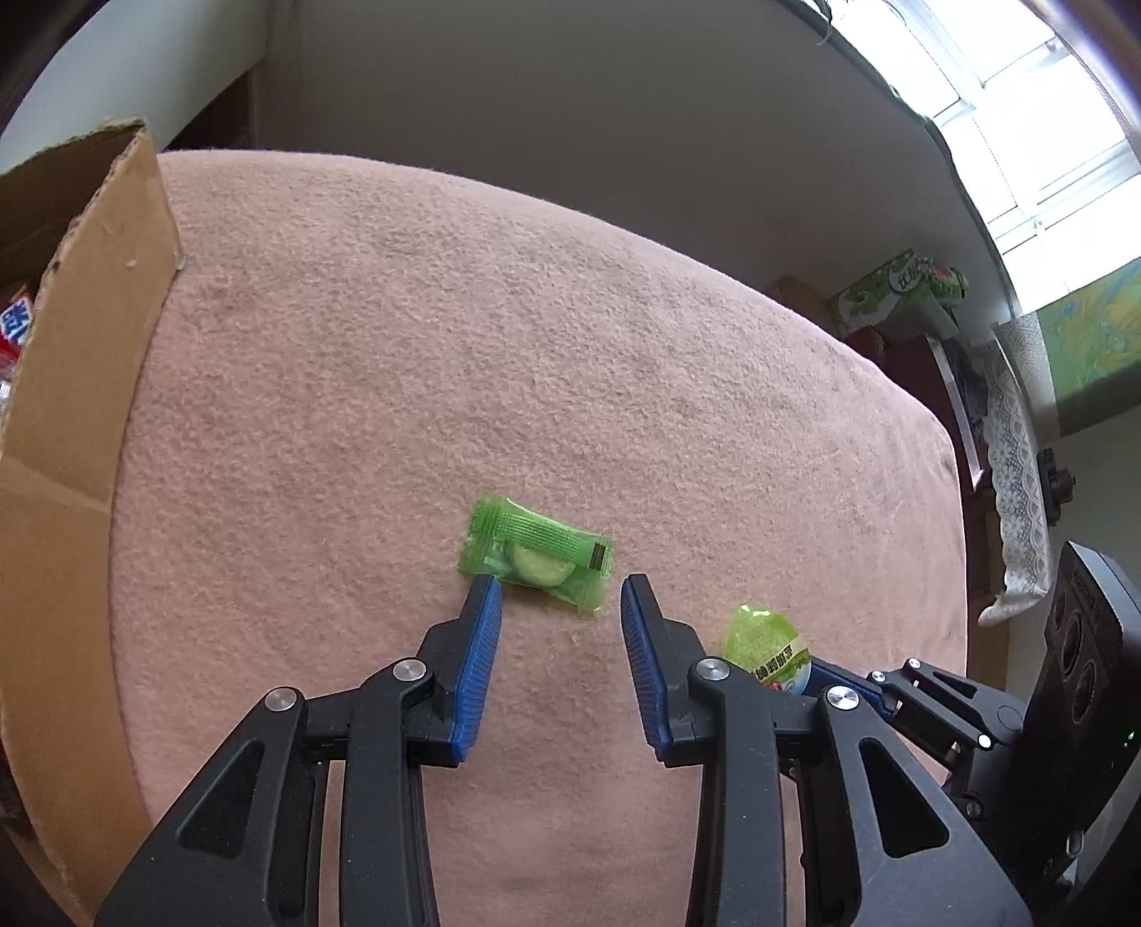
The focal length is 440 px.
Query: Actual length of the green candy packet located at [513, 542], please. Answer in a sentence.
Result: I'd say 4.6 cm.
Query: What does the green candy packet located at [513, 542] measure across? Tell me briefly.
Result: Just about 2.1 cm.
